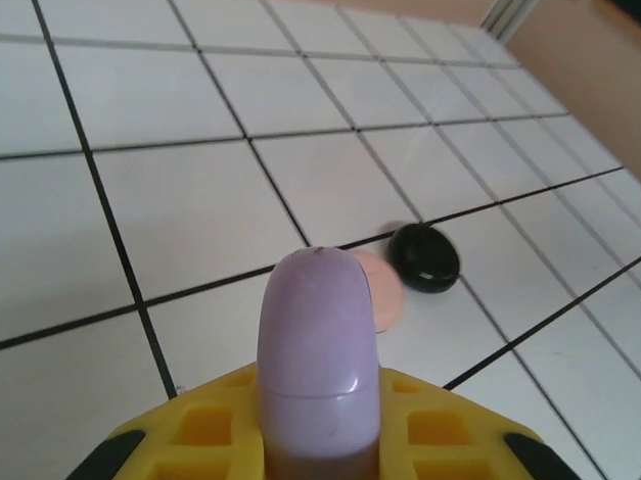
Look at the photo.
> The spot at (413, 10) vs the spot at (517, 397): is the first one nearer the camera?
No.
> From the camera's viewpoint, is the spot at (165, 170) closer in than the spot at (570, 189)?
Yes.
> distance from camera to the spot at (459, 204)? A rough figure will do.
33 cm.
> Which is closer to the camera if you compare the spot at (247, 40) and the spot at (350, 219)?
The spot at (350, 219).
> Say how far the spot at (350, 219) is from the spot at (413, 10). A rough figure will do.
43 cm.
